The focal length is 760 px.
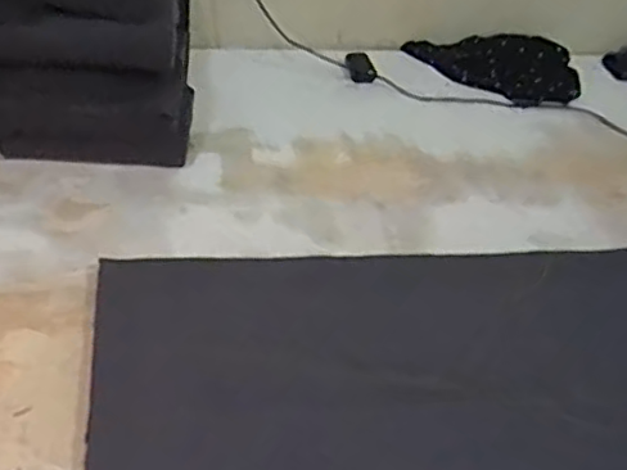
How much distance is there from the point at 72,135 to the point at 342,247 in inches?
17.29

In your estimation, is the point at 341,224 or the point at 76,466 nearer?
the point at 76,466

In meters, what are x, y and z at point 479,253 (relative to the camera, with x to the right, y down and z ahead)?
(0.231, 0.026, 1.066)

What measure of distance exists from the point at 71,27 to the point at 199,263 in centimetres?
38.0

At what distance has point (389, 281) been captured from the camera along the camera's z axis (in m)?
1.003

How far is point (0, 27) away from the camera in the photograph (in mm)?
1024

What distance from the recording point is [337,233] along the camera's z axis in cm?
109.6

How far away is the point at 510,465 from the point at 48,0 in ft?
2.704

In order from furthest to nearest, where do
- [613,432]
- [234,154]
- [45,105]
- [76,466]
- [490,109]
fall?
[490,109], [234,154], [45,105], [613,432], [76,466]

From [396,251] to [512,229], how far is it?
0.677ft

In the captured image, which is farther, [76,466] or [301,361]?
[301,361]

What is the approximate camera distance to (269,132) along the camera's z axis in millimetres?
1595

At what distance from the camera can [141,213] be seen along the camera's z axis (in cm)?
104.8

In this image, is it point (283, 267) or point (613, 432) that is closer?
point (613, 432)

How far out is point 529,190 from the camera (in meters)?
1.200

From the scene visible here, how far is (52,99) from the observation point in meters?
1.095

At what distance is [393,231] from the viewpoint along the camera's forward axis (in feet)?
3.611

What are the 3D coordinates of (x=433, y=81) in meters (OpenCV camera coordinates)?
(0.221, -0.283, 1.413)

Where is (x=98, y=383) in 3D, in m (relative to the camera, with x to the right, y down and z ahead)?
(-0.234, 0.161, 0.820)

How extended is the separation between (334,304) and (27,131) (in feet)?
1.760

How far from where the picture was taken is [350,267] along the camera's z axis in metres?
1.015

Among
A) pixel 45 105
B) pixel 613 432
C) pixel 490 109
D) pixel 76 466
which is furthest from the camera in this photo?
pixel 490 109

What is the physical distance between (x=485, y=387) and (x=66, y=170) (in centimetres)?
68.2
